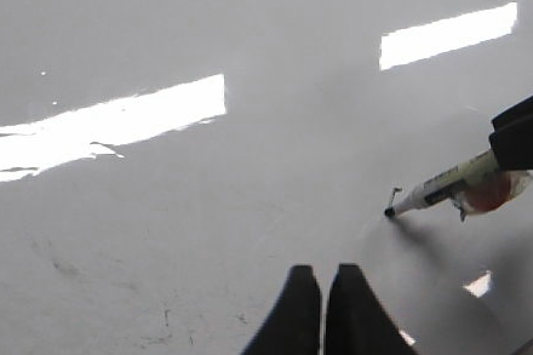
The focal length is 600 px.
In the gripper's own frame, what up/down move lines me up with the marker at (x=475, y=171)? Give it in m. 0.061 metres down.
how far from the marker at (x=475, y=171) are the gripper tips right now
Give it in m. 0.230 metres.
